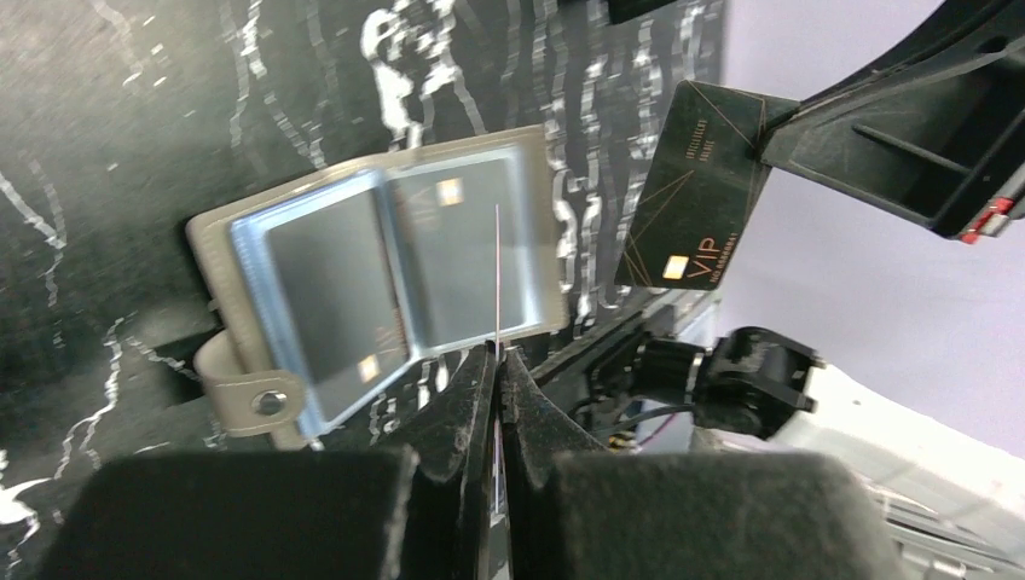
Q: Tell me how long the black credit card @ (x=706, y=175) is, end to end. Answer in millimetres.
A: 83 mm.
Q: What's the z-distance of the black credit card @ (x=706, y=175) from the camera? Answer in millimetres.
A: 206 mm.
